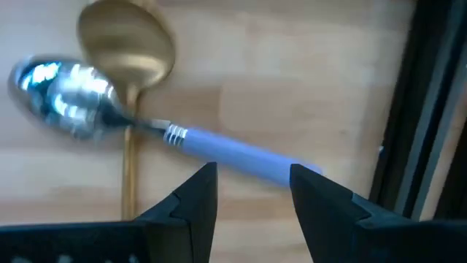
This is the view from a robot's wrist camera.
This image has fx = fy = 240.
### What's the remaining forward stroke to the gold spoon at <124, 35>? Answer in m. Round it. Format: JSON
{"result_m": 0.02}

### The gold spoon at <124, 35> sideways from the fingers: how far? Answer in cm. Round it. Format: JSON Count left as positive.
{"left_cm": 6}

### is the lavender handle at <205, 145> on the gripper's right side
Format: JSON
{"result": false}

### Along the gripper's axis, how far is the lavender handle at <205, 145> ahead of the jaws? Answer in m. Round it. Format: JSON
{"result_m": 0.02}

